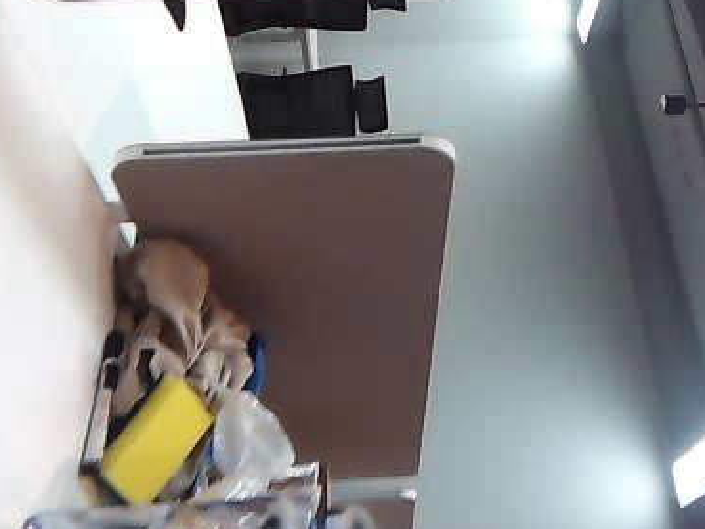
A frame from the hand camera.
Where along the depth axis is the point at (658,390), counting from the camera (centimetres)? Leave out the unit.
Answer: 509.4
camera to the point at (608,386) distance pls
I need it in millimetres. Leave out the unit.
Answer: 5119
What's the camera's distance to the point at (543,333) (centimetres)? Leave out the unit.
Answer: 526.3
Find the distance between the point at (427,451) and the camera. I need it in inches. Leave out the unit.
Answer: 197.3
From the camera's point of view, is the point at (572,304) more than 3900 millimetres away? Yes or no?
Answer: Yes.
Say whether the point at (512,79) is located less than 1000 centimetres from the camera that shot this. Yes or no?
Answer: Yes.
